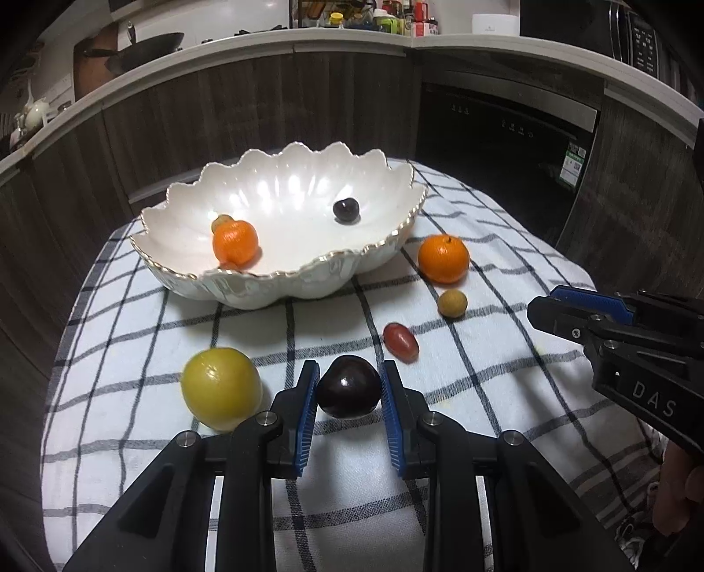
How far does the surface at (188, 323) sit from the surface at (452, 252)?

They're about 227 mm apart.

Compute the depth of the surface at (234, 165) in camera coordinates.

About 309 mm.

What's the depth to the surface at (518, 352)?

The camera is 174 mm from the surface at (518, 352).

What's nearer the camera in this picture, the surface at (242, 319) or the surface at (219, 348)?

That's the surface at (219, 348).

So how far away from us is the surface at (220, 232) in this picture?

Around 218 mm.

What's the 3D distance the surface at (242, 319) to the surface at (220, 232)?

Looks like 83 mm.

